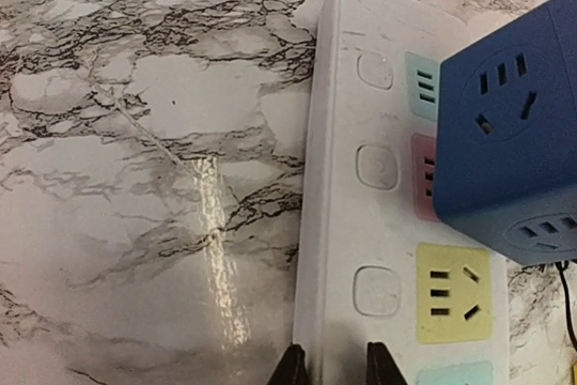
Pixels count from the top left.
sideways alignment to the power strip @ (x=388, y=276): 1.5 cm to the right
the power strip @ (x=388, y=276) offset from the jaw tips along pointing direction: 2.2 cm
